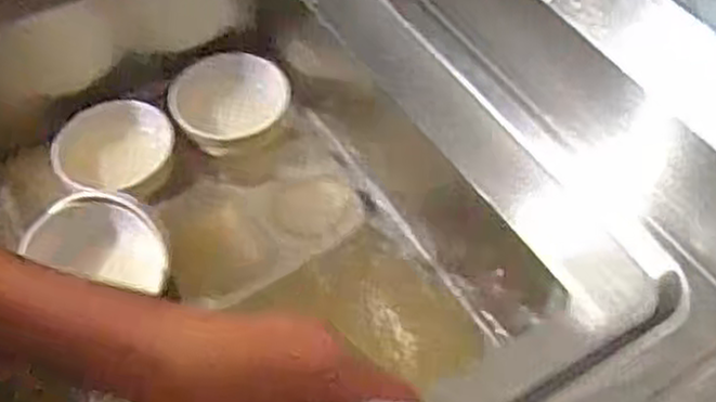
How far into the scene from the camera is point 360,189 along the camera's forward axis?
791 mm

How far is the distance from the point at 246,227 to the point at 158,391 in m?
0.457

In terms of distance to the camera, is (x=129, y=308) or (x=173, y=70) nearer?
(x=129, y=308)

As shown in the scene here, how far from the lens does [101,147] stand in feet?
2.574

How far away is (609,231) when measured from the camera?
0.607 meters

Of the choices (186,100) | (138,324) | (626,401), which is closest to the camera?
(138,324)

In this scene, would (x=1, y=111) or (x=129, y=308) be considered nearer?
(x=129, y=308)

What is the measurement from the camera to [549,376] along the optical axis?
52.8 cm

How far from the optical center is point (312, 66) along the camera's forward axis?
33.22 inches

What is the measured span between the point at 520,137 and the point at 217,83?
0.348 m

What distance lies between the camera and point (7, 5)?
81.6cm

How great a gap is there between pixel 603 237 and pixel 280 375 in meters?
0.340

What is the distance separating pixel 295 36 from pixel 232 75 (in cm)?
8.1

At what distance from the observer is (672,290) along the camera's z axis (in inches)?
21.64

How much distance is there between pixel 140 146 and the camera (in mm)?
800

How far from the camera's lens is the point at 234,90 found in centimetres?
86.7

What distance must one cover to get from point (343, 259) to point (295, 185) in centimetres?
8.3

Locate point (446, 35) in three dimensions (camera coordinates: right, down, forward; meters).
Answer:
(0.072, -0.134, 0.686)

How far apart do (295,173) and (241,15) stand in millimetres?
170

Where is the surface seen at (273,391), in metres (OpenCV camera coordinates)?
(-0.035, 0.079, 0.348)

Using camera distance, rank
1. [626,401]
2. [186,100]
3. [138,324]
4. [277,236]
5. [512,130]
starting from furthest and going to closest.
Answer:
[186,100]
[277,236]
[512,130]
[626,401]
[138,324]

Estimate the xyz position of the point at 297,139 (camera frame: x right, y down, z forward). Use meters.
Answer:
(-0.060, -0.061, 0.829)
